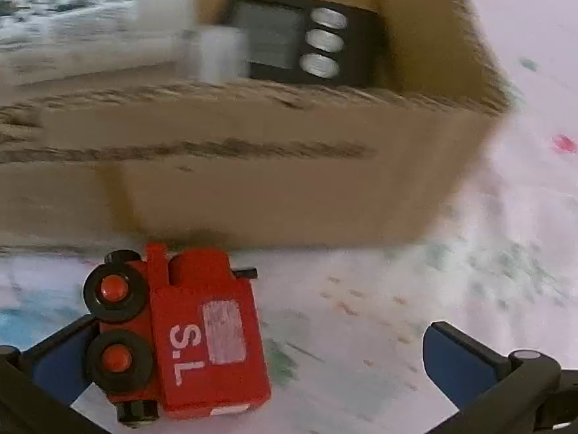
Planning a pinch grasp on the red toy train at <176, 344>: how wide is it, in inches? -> Around 1.7 in across.
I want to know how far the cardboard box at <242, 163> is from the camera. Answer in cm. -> It's roughly 12.0 cm from the lens.
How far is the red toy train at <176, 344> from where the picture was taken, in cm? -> Approximately 12.4 cm.
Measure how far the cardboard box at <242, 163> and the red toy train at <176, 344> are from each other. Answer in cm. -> approx 5.0 cm
